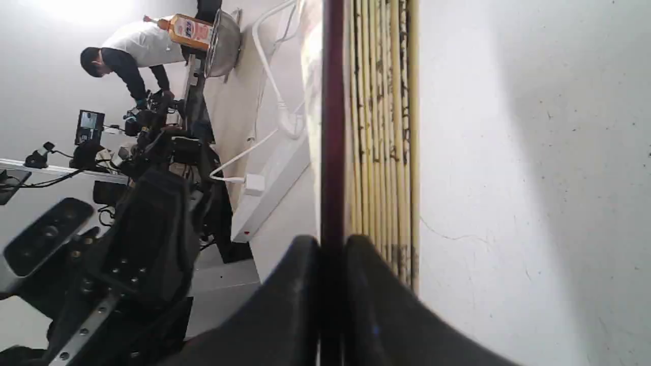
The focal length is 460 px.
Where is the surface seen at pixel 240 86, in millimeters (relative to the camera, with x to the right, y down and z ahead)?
(-247, -193, 1267)

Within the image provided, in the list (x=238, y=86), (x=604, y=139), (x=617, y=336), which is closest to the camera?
(x=617, y=336)

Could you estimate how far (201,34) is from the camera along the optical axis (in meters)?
1.62

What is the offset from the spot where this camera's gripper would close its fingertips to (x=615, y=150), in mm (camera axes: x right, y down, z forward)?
(138, -33, 105)

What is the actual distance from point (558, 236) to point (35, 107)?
139.05 inches

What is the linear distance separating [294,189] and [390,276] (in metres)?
0.59

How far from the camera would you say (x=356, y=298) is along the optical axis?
0.298 ft

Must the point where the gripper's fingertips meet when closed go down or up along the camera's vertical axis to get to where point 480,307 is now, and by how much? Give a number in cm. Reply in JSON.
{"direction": "down", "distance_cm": 6.5}

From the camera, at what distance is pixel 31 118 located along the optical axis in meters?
3.07

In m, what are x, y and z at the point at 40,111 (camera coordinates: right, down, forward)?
(-1.927, -0.301, 3.091)

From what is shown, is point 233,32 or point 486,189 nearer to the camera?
point 486,189

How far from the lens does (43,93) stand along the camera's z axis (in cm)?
309.3

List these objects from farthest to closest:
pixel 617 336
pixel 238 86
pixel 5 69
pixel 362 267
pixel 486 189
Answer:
pixel 5 69 > pixel 238 86 > pixel 486 189 > pixel 617 336 > pixel 362 267

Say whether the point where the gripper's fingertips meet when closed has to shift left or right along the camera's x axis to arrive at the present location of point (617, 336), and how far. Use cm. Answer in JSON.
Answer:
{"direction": "right", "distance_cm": 12.9}

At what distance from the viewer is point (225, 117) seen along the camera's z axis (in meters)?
1.42

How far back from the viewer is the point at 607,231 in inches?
8.75

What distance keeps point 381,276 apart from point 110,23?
3.62 meters

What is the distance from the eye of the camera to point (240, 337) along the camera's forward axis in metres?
0.07

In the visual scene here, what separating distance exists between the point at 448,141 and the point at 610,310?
0.536 feet

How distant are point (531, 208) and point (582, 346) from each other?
7.6 cm

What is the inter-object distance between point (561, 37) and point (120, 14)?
11.508 ft

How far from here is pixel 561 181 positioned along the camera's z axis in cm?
25.1

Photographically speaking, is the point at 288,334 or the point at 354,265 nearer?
the point at 288,334

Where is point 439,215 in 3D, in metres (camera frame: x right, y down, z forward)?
(0.081, 0.044, 0.345)

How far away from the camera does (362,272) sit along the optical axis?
0.312ft

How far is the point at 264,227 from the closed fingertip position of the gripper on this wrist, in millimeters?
689

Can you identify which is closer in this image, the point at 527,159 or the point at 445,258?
the point at 527,159
